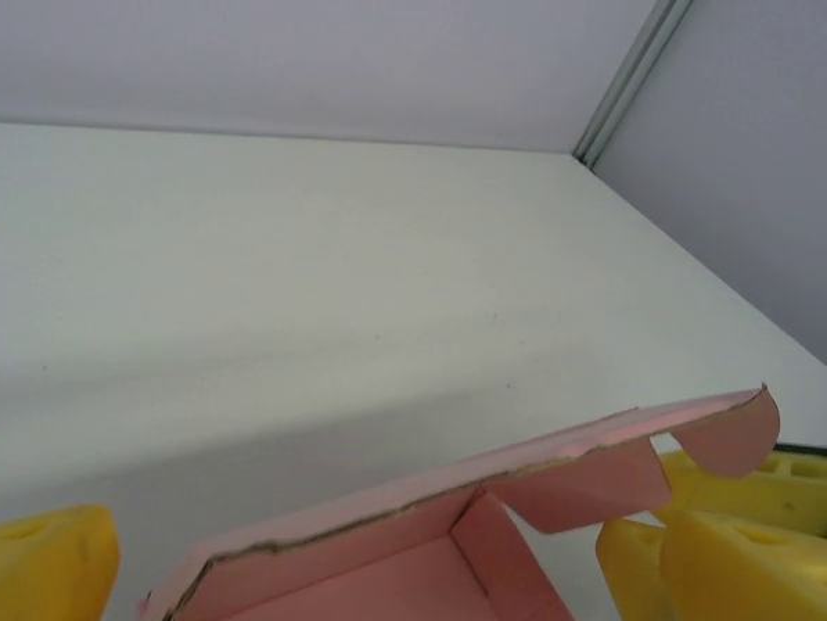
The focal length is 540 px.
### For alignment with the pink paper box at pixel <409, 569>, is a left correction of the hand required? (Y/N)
N.

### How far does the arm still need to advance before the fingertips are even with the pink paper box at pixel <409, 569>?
Approx. 11.2 cm.

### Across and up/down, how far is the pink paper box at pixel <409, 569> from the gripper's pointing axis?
1.1 cm to the right; 14.0 cm down.

